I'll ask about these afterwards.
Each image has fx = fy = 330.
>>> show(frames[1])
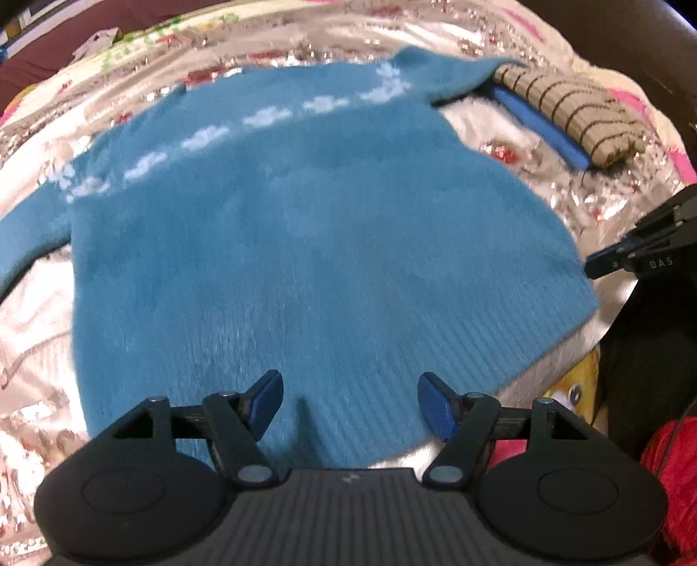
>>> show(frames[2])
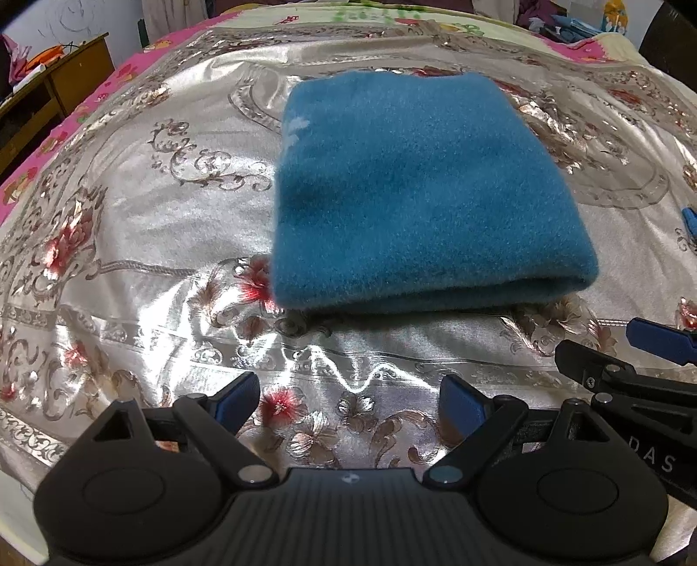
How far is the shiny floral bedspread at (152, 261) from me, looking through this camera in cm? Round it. Roughly 21 centimetres from the viewpoint.
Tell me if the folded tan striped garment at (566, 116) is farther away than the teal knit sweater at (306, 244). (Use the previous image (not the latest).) Yes.
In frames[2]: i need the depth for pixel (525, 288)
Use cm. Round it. Its depth is about 19 centimetres.
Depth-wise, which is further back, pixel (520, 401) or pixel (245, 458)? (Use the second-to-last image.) It's pixel (520, 401).
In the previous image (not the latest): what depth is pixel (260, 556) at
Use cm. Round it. Maybe 4 centimetres.
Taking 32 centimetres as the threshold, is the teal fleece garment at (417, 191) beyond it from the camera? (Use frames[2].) No.
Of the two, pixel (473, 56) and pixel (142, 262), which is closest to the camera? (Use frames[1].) Pixel (142, 262) is the nearer one.
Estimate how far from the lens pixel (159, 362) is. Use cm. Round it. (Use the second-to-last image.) It's 18 centimetres away.
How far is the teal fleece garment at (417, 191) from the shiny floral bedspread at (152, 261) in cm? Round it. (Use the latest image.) Around 20 centimetres, point to point.
